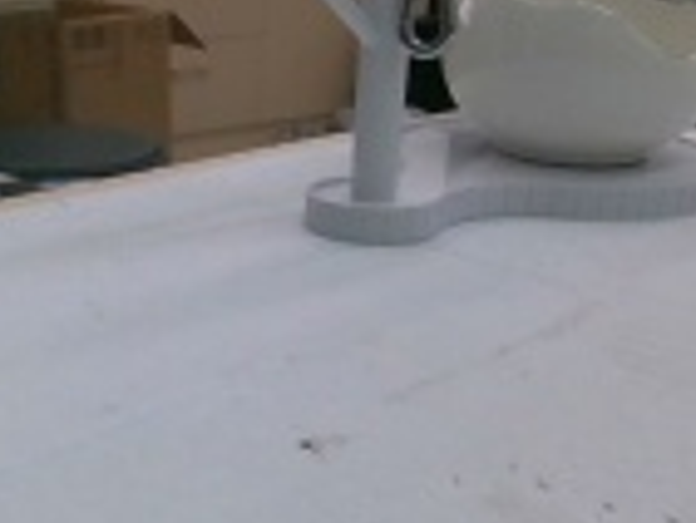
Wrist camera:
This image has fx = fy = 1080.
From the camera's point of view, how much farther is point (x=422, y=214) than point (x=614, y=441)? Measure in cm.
16.3 cm

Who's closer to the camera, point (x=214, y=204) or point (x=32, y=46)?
point (x=214, y=204)

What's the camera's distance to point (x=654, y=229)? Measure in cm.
51.2 cm

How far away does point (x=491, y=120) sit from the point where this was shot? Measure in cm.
54.8 cm

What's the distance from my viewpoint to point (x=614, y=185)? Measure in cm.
52.0 cm

